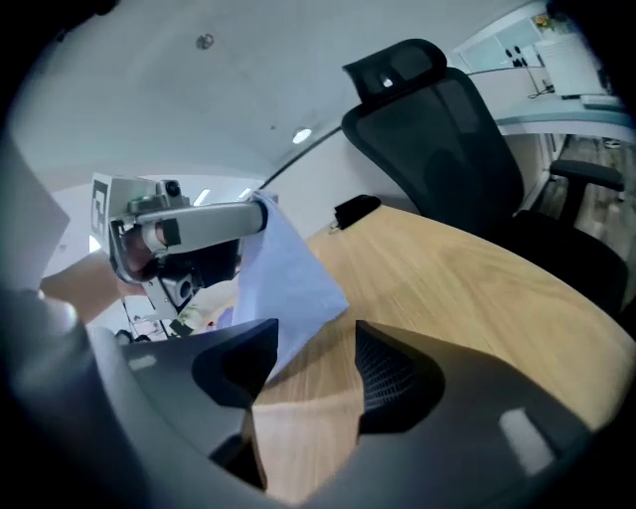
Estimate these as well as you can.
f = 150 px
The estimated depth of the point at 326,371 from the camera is 11.5 cm.
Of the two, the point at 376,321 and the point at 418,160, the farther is the point at 418,160.
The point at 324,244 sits 39.4 cm from the camera.
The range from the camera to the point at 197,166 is 158.1 cm.
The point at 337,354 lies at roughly 12.4 cm from the camera.
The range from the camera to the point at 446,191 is 32.5 cm.
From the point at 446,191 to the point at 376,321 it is 42.4 cm.
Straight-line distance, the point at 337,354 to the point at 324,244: 29.2 cm.
